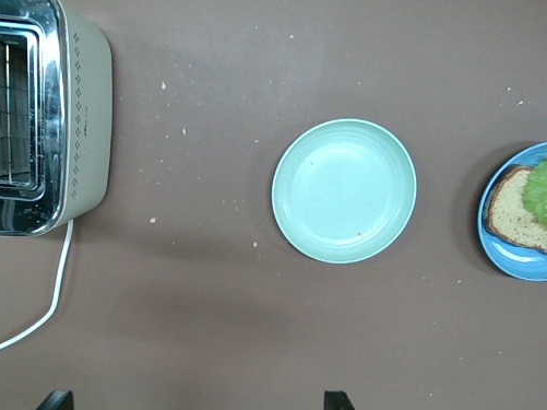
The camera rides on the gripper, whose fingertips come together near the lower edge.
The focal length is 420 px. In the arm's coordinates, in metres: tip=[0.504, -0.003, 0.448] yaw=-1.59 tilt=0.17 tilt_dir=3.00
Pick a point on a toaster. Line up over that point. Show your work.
Toaster: pixel (82, 93)
Going straight down, the gripper lands at: (226, 203)
Gap right in the image ≈ -0.146 m
Gap up in the image ≈ 0.141 m
Image right, in the arm's axes = (cos(yaw), sin(yaw)) = (cos(-1.59), sin(-1.59)) = (-0.019, -1.000)
Image up, in the arm's axes = (-sin(yaw), cos(yaw)) = (1.000, -0.019)
Move = gap right · image right + gap up · image up = -0.146 · (-0.019, -1.000) + 0.141 · (1.000, -0.019) = (0.144, 0.143) m
New position = tip + move = (0.504, -0.003) + (0.144, 0.143) = (0.648, 0.140) m
Length of the move = √(0.144² + 0.143²) = 0.203 m
Lined up before the move (within 0.02 m)? 0.203 ≥ 0.02, so no
